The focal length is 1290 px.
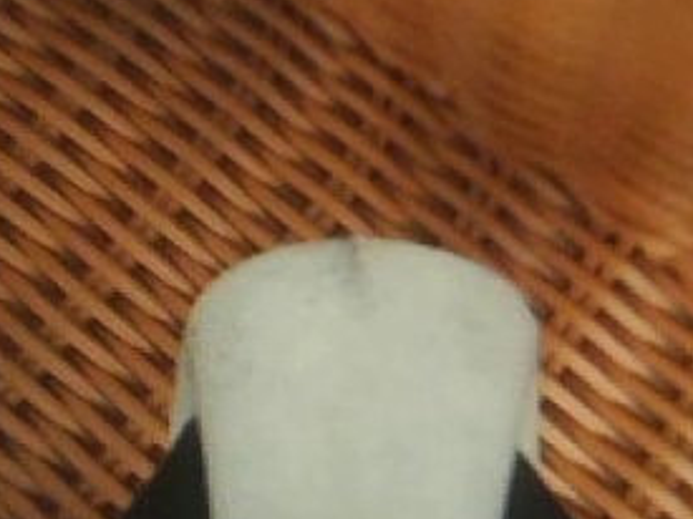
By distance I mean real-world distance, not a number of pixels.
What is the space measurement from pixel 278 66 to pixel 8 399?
0.205 ft

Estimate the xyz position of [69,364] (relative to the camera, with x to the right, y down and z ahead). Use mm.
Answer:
(-40, 15, 188)

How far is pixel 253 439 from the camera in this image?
9.9 cm

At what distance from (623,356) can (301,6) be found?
7.1 cm

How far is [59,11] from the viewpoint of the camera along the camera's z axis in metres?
0.196

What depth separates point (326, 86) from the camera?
19.3 cm

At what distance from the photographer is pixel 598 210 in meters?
0.189

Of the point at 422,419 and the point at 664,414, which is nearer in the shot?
the point at 422,419

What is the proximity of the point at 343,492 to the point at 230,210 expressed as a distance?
10.2cm

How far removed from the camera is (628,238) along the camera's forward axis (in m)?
0.188

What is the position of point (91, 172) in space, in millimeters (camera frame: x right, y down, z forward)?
(-38, -13, 192)

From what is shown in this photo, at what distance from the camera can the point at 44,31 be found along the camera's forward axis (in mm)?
196

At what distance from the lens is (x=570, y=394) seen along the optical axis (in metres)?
0.184

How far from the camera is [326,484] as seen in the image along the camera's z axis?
94 millimetres

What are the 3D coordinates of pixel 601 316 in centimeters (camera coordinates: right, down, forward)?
(3.7, 0.8, 18.7)

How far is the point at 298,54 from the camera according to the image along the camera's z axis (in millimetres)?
194

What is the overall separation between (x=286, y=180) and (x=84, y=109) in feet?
0.107

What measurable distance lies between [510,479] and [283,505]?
21mm

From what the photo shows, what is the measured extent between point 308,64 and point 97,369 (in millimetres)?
55

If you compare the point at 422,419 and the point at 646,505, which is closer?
the point at 422,419
